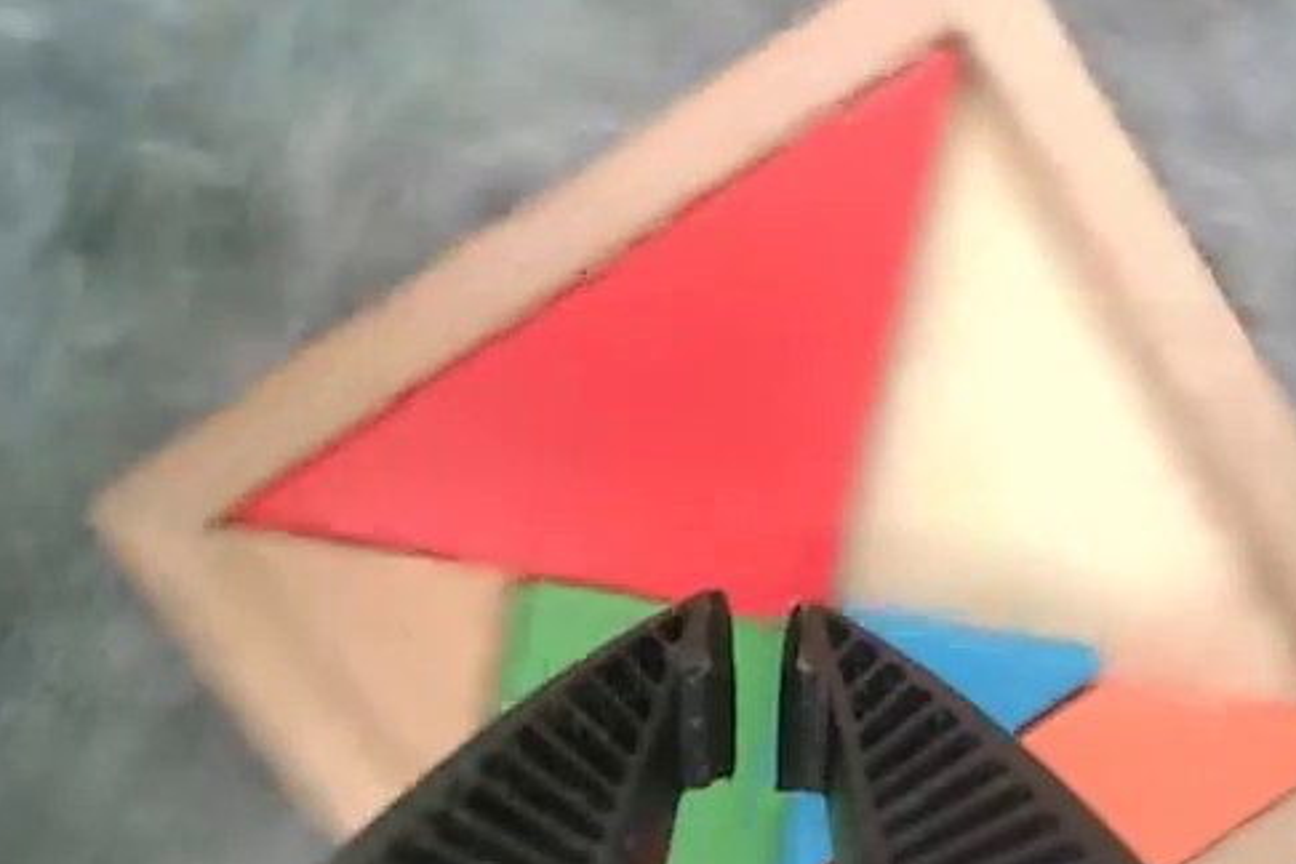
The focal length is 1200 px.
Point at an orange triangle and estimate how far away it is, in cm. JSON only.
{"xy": [1177, 766], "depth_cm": 15.2}
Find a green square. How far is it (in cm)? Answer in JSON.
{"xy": [726, 838], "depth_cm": 14.5}
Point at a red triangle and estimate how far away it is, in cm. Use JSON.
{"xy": [654, 438], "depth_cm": 14.4}
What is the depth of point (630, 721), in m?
0.11
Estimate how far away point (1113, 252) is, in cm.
14.9
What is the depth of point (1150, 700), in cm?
15.1
